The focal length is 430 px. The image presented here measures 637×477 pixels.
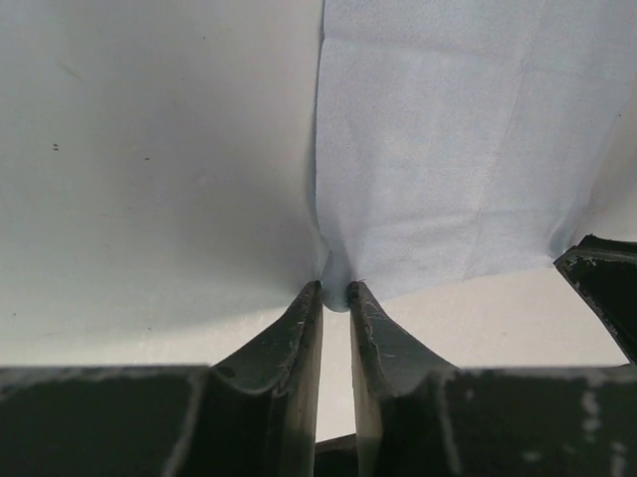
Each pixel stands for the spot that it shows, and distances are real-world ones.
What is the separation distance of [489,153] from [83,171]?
129 mm

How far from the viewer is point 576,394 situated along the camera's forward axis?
0.031 metres

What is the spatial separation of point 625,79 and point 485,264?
0.092 meters

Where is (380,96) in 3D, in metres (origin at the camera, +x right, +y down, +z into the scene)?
(0.019, -0.042, 0.127)

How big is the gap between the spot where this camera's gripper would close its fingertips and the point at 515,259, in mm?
92

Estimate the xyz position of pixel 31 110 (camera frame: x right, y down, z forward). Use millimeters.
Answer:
(-64, -28, 98)

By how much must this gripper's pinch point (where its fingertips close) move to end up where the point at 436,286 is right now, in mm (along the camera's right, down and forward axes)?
(44, 2, 28)

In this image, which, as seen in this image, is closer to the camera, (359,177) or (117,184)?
(117,184)

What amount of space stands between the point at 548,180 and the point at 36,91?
0.572 feet

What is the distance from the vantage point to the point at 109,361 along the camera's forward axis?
0.442 feet

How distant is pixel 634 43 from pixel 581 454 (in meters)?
0.186

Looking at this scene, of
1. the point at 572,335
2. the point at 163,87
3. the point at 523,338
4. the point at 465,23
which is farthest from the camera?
the point at 572,335

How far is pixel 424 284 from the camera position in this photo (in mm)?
174

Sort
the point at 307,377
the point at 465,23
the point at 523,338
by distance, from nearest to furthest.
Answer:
the point at 307,377 < the point at 465,23 < the point at 523,338

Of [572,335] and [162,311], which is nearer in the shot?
[162,311]

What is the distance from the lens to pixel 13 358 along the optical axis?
122 millimetres

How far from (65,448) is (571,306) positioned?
0.253 meters

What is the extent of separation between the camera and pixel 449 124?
14.1 cm

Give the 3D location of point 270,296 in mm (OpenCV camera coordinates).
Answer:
(-16, 20, 147)

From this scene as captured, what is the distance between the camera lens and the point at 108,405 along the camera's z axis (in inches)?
1.28

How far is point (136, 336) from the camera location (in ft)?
0.440

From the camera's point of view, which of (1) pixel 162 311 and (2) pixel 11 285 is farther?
(1) pixel 162 311

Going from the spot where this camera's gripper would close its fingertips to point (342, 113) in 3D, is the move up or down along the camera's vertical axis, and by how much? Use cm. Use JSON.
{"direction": "up", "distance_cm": 5.5}

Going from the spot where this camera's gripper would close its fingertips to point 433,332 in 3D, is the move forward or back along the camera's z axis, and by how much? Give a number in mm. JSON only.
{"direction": "forward", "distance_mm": 41}

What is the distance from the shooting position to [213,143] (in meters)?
0.116

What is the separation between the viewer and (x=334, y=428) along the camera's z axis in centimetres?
19.5

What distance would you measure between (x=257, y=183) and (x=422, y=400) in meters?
0.097
